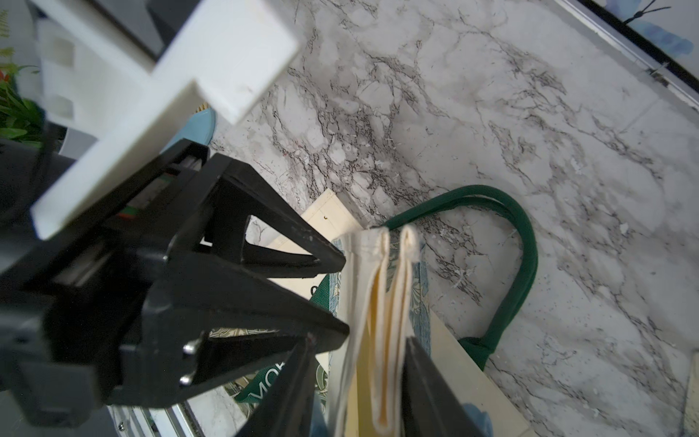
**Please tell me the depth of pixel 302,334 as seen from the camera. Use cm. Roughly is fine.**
around 10 cm

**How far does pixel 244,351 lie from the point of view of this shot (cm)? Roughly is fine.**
around 11 cm

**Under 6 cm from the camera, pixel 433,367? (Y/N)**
N

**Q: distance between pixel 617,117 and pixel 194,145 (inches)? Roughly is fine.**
around 18 in

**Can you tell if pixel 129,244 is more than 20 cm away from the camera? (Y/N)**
N

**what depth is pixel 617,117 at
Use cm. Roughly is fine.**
around 30 cm

